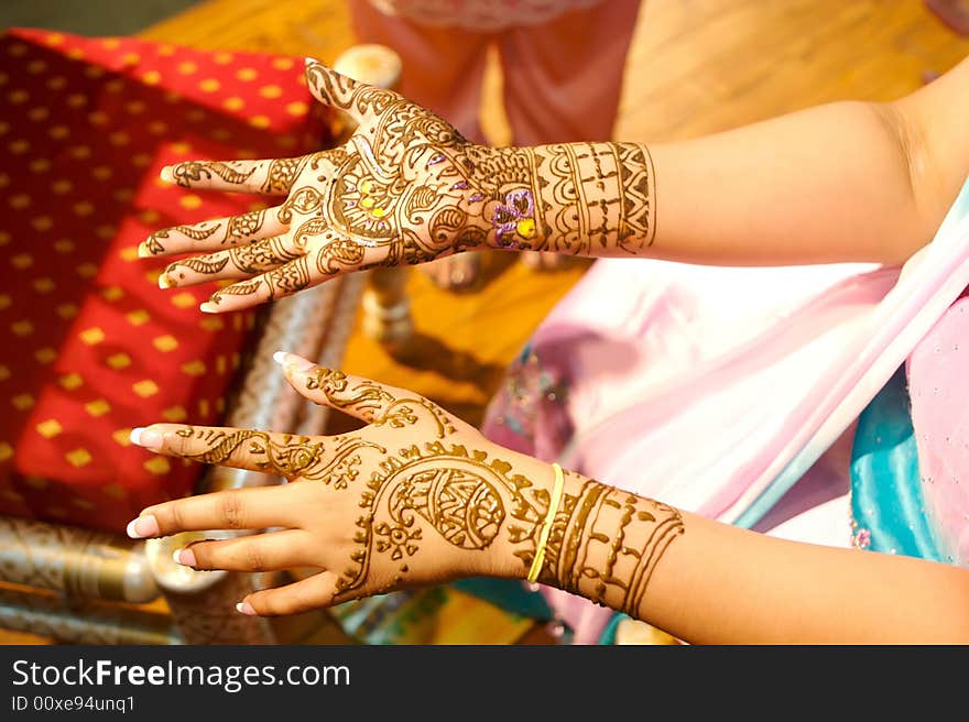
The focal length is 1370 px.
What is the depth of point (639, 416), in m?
0.83
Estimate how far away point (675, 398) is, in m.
0.82
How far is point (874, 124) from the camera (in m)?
0.75
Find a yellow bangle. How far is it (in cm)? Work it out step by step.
Position in the image: (547, 524)
Opposite edges: (532, 582), (561, 467)
Size in pixels = sqrt((561 - 532)^2 + (582 - 467)^2) = 119 px
Physical size: about 5.8 cm
Depth = focal length * physical size / size in pixels = 1370 * 5.8 / 119 = 66.8 cm
